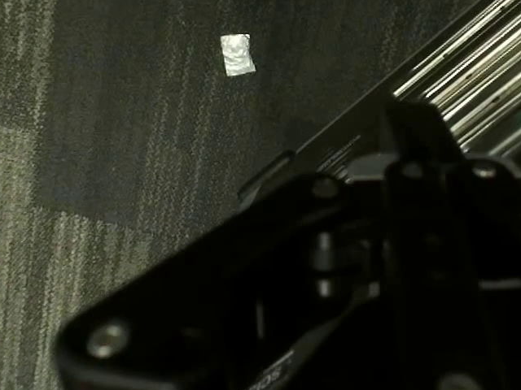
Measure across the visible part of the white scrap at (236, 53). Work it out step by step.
Physical size: about 7.3 cm
Edge pixels: (233, 34), (241, 75)
Size in the image = sqrt((241 - 233)^2 + (75 - 34)^2) = 42 px
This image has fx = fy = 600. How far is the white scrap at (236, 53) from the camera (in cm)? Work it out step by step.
Depth = focal length * physical size / size in the image = 600 * 7.3 / 42 = 104.3 cm
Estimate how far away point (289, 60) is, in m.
1.05
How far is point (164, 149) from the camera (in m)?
1.10
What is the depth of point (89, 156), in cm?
111.1
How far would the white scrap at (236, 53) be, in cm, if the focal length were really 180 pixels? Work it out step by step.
Depth = focal length * physical size / size in the image = 180 * 7.3 / 42 = 31.3 cm
